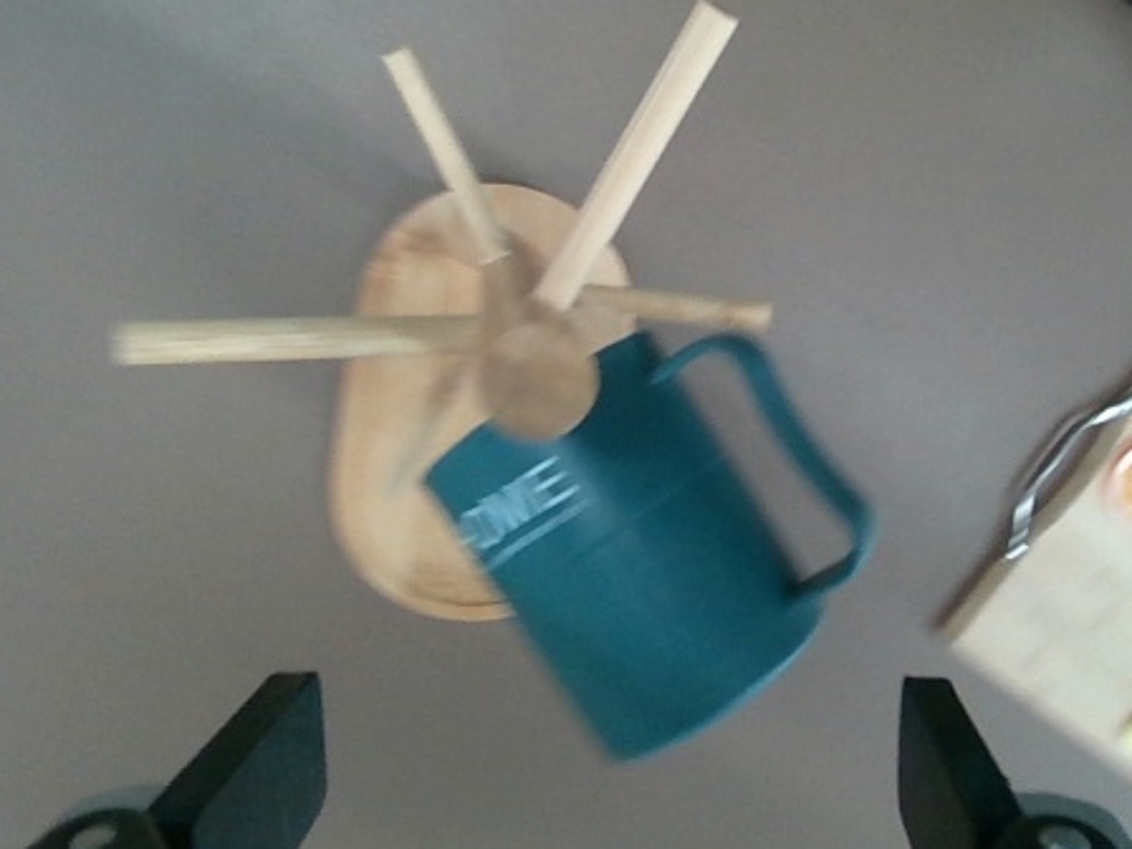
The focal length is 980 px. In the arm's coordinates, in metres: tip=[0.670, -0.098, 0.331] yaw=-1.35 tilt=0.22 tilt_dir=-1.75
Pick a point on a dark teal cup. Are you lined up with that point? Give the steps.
Dark teal cup: pixel (632, 554)
Going straight down, the gripper lands at: (561, 551)
Gap right in the picture: about 0.017 m
Gap up in the picture: about 0.000 m
Picture right, in the arm's axes = (cos(yaw), sin(yaw)) = (cos(-1.35), sin(-1.35)) = (0.219, -0.976)
Picture up, in the arm's axes = (-sin(yaw), cos(yaw)) = (0.976, 0.219)
Move = gap right * picture right + gap up * picture up = 0.017 * (0.219, -0.976) + 0.000 * (0.976, 0.219) = (0.004, -0.017) m
Target = tip + move = (0.670, -0.098) + (0.004, -0.017) = (0.674, -0.115) m
Length of the move = sqrt(0.004^2 + (-0.017)^2) = 0.017 m
Lined up (within 0.02 m)? 0.017 < 0.02, so yes
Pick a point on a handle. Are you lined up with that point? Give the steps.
Handle: pixel (746, 355)
Going straight down, the gripper lands at: (561, 551)
Gap right in the picture: about 0.054 m
Gap up in the picture: about 0.045 m
Picture right, in the arm's axes = (cos(yaw), sin(yaw)) = (cos(-1.35), sin(-1.35)) = (0.219, -0.976)
Picture up, in the arm's axes = (-sin(yaw), cos(yaw)) = (0.976, 0.219)
Move = gap right * picture right + gap up * picture up = 0.054 * (0.219, -0.976) + 0.045 * (0.976, 0.219) = (0.056, -0.043) m
Target = tip + move = (0.670, -0.098) + (0.056, -0.043) = (0.726, -0.141) m
Length of the move = sqrt(0.056^2 + (-0.043)^2) = 0.071 m
Lined up (within 0.02 m)? 0.071 >= 0.02, so no
